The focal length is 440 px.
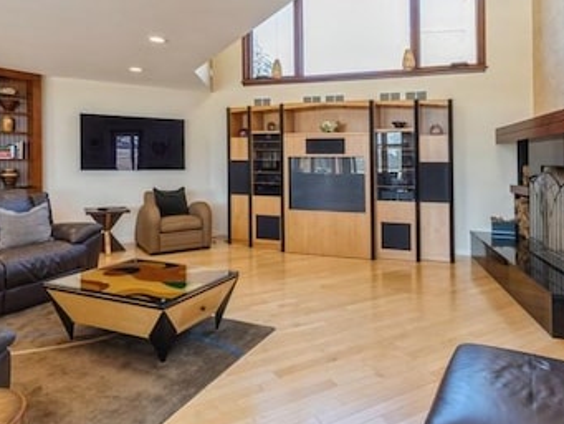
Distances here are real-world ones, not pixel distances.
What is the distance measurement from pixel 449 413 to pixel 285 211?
4676mm

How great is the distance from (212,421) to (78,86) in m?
5.28

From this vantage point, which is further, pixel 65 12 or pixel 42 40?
pixel 42 40

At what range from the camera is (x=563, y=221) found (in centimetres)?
346

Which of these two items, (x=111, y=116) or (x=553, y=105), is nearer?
(x=553, y=105)

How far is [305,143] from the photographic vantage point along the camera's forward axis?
569cm

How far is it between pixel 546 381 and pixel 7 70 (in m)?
6.24

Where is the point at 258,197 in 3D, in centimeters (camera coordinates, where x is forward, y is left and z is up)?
(616, 28, 23)

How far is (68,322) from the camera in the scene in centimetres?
315

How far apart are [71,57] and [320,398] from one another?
14.4ft

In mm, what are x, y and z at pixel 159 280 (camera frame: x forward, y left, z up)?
(3134, 805, -443)

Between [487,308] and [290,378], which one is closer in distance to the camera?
[290,378]

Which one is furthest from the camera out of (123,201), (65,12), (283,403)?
(123,201)

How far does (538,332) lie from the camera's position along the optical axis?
3019mm

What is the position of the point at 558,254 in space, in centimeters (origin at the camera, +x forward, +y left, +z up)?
(359, -238, -35)

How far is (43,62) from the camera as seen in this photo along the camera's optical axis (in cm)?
508

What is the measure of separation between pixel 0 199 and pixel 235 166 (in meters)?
2.85

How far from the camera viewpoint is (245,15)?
341 centimetres

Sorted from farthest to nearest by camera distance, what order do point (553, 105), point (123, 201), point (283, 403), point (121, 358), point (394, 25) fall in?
point (123, 201) > point (394, 25) > point (553, 105) > point (121, 358) > point (283, 403)

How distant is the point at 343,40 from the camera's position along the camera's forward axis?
589 centimetres

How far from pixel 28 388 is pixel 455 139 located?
4.79 m

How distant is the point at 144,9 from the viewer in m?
3.30

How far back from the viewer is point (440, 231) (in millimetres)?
5082
